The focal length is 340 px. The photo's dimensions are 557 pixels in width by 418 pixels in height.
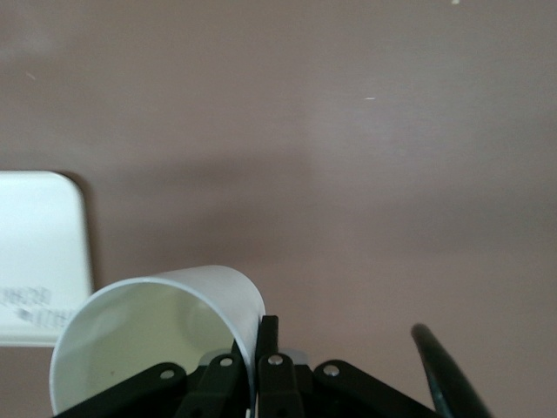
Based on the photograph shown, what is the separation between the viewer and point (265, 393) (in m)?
0.094

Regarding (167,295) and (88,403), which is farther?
(167,295)

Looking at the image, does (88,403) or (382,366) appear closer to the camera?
(88,403)

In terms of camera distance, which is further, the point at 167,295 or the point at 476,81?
the point at 476,81

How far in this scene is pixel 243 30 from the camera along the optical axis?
362mm

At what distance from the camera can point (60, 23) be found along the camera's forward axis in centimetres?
37.0

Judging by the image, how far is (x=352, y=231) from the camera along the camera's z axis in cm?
39.3

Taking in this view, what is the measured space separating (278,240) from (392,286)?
14.7 cm

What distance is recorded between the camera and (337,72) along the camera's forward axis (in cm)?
36.4

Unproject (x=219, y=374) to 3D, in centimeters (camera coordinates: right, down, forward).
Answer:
(-2.0, 5.4, 10.9)

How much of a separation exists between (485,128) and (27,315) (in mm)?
599

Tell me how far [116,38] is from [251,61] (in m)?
0.153

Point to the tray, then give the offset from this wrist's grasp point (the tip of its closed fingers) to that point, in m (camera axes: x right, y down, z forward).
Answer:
[38, 260], offset (-0.292, 0.003, 0.254)

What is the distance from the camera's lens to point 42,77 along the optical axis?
38.1cm

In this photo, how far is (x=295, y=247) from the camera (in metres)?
0.400

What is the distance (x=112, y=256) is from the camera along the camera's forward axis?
16.30 inches

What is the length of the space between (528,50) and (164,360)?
1.451 ft

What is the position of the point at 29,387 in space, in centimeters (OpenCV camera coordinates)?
(-34.1, 23.9, 45.3)

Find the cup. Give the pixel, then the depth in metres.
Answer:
(161,335), 0.192 metres
